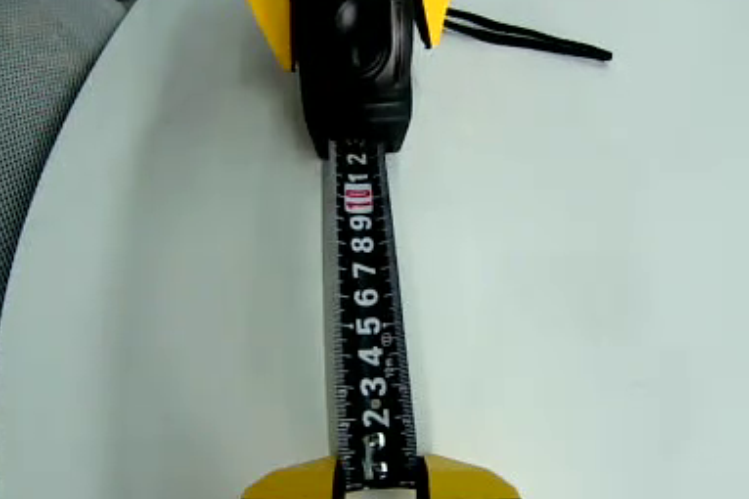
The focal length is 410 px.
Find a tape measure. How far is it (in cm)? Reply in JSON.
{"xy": [374, 447], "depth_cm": 11.5}
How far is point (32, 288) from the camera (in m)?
0.150
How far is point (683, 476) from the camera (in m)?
0.116
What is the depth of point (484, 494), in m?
0.080
